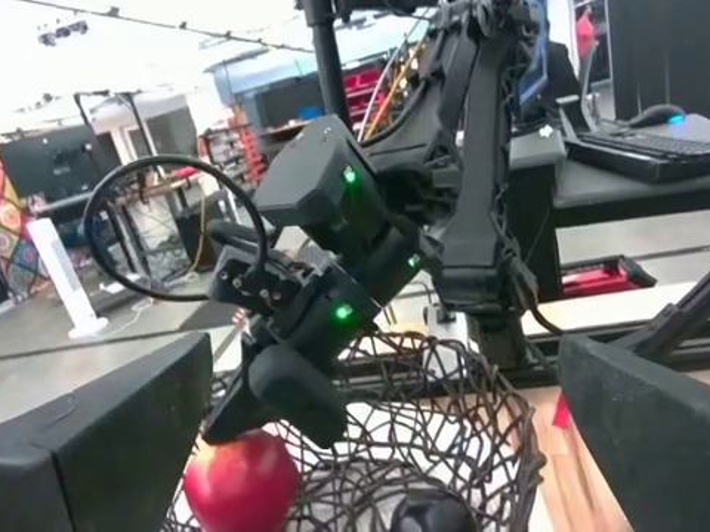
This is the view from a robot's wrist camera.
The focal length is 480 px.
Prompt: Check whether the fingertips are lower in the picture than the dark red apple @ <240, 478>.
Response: no

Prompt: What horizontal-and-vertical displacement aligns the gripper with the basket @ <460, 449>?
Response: right by 8.1 cm, down by 20.7 cm

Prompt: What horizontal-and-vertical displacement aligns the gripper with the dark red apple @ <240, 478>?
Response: left by 8.3 cm, down by 19.4 cm

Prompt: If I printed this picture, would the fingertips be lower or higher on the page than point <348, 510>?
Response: higher

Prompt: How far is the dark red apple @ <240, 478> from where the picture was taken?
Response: 33.2 cm

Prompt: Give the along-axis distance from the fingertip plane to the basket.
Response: 21.0 cm

